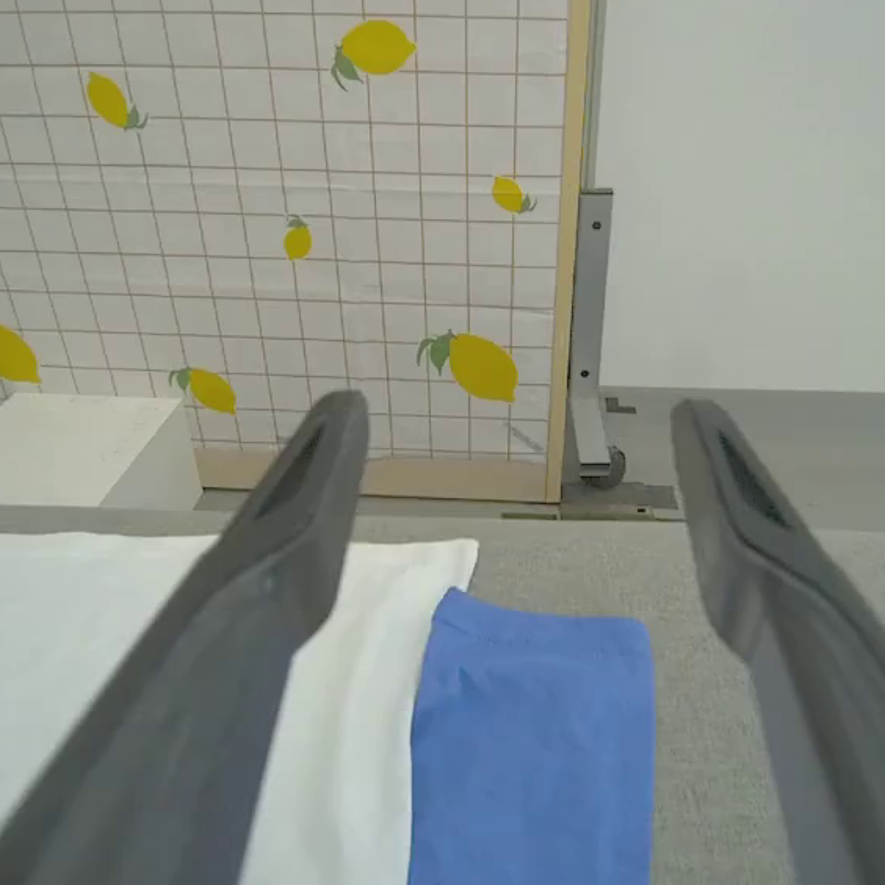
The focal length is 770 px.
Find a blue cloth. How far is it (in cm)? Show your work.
Position in the image: (531, 721)
Edges: (412, 749), (653, 756)
Span in pixels = sqrt((653 - 412)^2 + (756 - 749)^2) = 241 px
Actual span: about 9.4 cm
Distance = focal length * actual span / span in pixels = 770 * 9.4 / 241 = 30.0 cm
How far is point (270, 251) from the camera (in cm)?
86.3
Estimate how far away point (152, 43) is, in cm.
76.5
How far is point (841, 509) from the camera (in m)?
1.01
